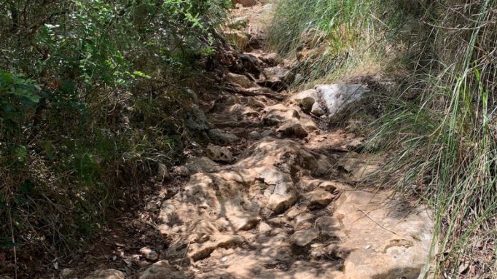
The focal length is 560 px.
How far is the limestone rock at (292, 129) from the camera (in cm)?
455.9
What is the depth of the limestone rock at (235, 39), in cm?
607.0
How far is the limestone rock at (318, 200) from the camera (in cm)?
365.8
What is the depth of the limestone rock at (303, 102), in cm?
498.4
